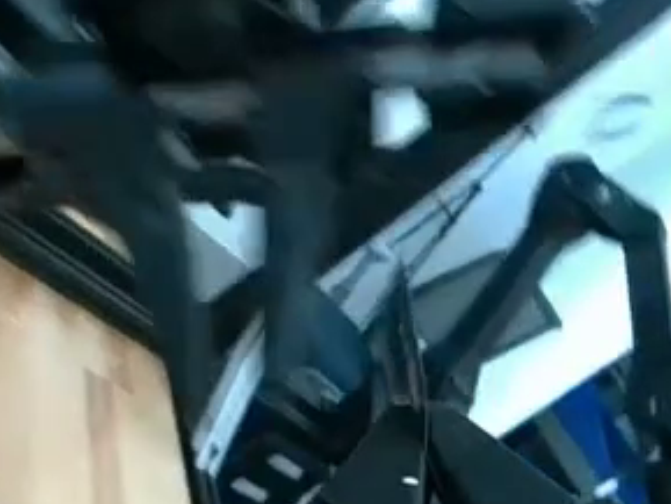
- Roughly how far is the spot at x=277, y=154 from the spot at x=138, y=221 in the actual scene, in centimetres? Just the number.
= 3.8
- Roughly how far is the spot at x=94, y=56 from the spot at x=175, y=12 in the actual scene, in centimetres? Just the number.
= 2.4
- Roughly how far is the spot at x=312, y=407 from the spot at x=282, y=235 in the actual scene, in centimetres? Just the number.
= 61.3
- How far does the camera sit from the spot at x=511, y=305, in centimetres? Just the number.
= 74.3
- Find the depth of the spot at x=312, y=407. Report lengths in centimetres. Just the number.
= 77.5
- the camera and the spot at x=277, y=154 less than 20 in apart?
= Yes
